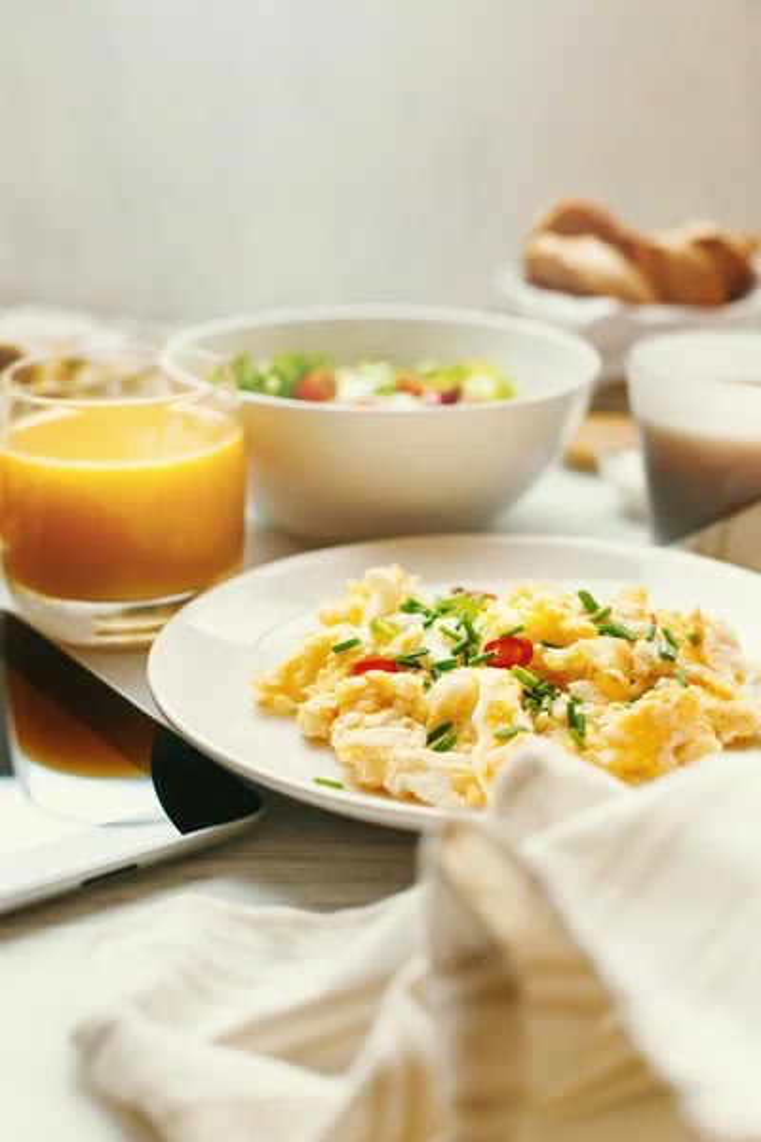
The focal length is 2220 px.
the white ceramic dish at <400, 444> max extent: 0.19 m.
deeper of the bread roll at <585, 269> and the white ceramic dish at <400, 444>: The bread roll.
